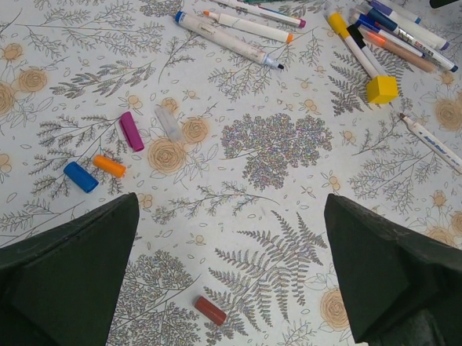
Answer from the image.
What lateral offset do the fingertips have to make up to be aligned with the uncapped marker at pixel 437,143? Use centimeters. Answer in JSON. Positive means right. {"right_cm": 25.1}
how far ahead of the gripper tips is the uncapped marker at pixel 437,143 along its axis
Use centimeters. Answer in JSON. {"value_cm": 20.1}
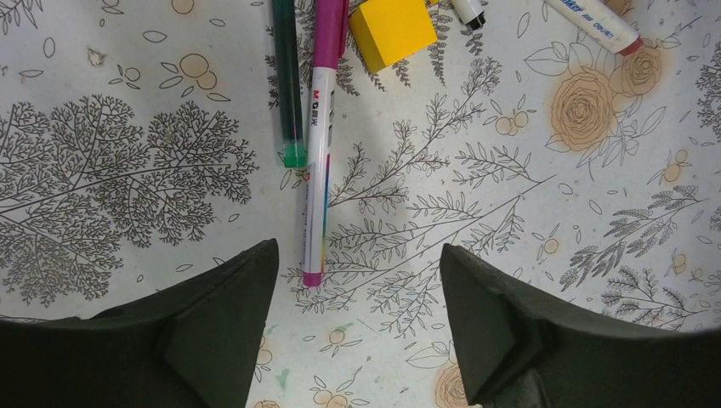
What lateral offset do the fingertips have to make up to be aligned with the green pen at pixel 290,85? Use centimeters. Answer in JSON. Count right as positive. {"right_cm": -2.9}
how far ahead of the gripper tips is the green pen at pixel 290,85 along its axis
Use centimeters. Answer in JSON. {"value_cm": 5.9}
